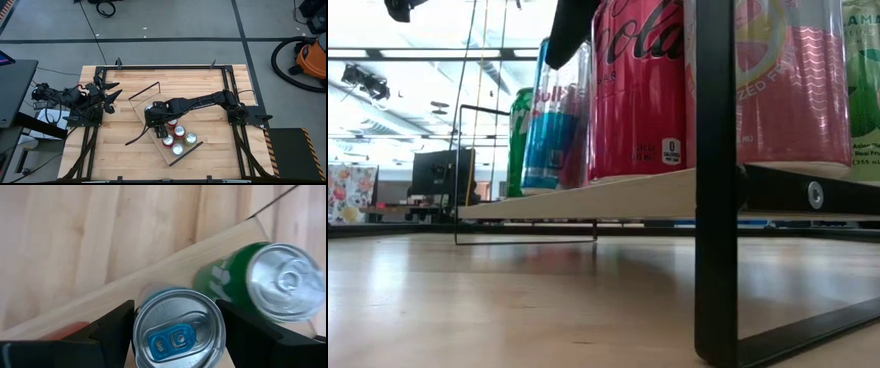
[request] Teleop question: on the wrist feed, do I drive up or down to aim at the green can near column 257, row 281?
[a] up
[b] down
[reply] [a]
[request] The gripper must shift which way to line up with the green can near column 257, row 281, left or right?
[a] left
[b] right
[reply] [b]
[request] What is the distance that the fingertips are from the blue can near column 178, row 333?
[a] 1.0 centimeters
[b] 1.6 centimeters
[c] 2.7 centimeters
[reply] [c]
